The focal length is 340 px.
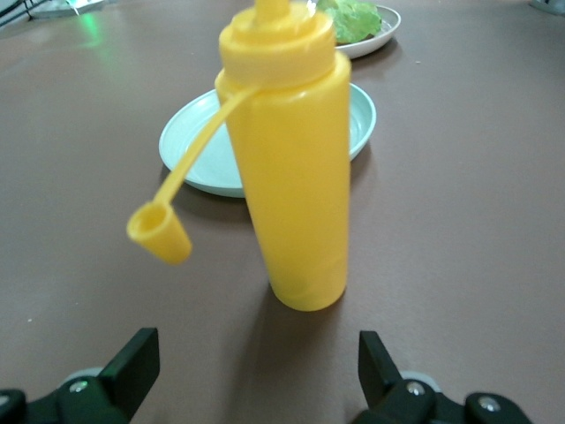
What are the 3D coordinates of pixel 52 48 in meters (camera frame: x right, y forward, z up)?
(-0.475, 0.692, 0.338)

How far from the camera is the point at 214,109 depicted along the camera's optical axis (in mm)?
369

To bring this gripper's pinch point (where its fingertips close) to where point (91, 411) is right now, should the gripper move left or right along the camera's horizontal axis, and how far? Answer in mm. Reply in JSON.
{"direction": "left", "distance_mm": 43}

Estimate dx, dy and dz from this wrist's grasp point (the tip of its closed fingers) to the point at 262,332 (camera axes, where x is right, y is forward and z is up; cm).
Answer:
(-0.2, 3.1, -0.8)

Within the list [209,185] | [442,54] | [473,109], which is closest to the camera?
[209,185]

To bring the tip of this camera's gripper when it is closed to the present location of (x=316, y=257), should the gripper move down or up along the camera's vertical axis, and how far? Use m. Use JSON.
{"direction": "up", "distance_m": 0.039}

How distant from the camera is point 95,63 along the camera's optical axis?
1.933 feet

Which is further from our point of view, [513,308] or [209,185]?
[209,185]

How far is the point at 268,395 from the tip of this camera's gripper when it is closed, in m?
0.03

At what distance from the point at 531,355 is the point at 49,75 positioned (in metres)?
0.72

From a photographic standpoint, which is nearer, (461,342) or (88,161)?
(461,342)

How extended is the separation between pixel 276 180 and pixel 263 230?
0.117 feet

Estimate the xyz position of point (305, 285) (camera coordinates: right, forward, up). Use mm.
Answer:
(10, 176, -37)

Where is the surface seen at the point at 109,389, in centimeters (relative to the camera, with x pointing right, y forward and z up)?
(-5.8, 11.2, -5.8)

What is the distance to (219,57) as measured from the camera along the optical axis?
1.719ft

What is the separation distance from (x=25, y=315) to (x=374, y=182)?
26.6 cm

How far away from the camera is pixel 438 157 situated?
11.18 inches

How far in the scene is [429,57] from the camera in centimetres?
42.4

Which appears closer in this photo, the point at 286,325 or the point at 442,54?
the point at 286,325

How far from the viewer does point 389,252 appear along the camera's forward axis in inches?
8.76

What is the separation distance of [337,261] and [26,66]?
738 mm

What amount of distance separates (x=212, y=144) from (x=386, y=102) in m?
0.19

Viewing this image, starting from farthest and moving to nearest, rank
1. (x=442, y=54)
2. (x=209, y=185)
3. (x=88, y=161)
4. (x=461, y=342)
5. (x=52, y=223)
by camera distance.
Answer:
(x=442, y=54) → (x=88, y=161) → (x=52, y=223) → (x=209, y=185) → (x=461, y=342)

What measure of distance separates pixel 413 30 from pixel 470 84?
0.19m

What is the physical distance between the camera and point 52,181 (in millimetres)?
339

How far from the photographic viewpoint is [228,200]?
0.28m

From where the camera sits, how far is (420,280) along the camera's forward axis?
0.20 m
